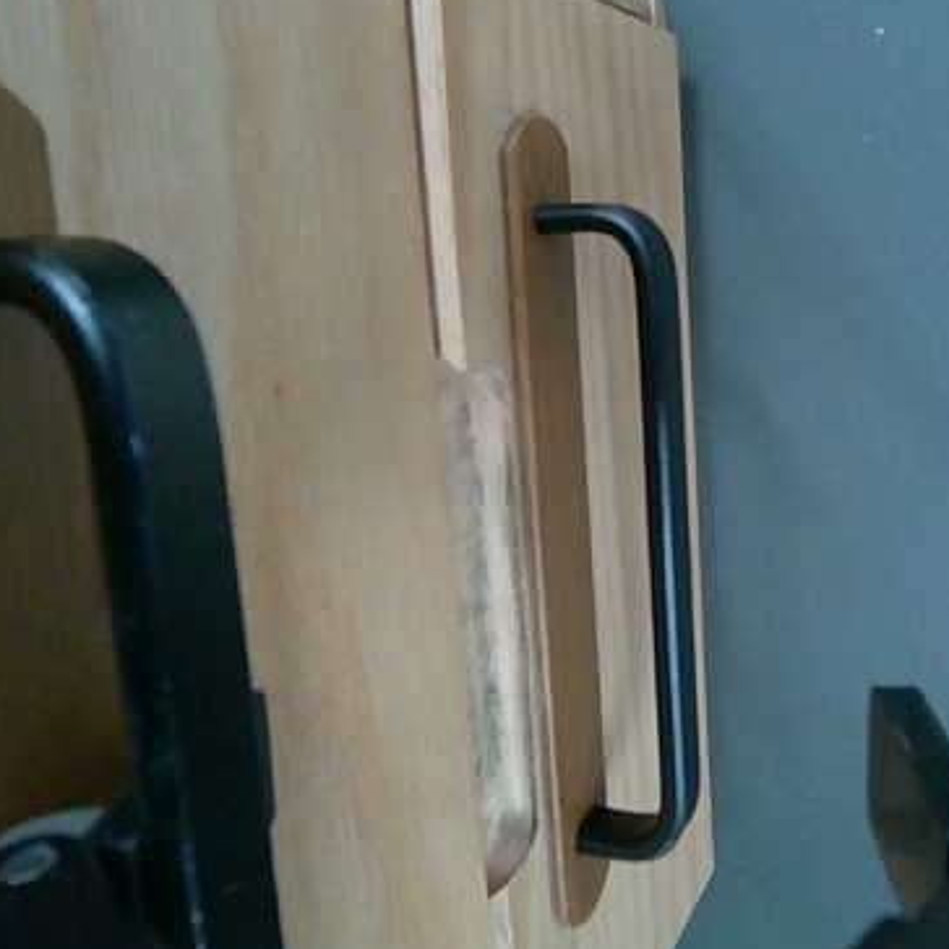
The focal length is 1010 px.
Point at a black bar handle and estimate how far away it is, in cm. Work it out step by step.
Pixel: (118, 319)
Endpoints: (21, 240), (273, 875)
Size in the image = √((273 − 21)² + (875 − 240)²) = 683 px
Physical size ≈ 7.8 cm
Distance from the camera = focal length × physical size ÷ size in the image = 1010 × 7.8 ÷ 683 = 11.5 cm
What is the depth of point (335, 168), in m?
0.19
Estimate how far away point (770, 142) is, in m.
0.35
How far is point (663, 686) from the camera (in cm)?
25.2
